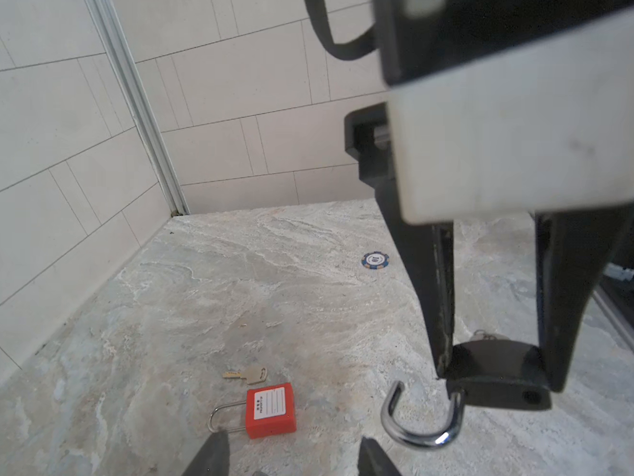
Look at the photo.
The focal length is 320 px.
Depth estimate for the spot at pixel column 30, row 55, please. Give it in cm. 49.0
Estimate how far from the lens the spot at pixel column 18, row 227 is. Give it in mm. 453
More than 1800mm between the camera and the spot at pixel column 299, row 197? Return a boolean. false
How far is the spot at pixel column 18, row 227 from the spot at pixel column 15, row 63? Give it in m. 0.231
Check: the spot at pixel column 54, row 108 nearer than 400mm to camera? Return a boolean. false
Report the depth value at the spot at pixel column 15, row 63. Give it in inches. 18.3
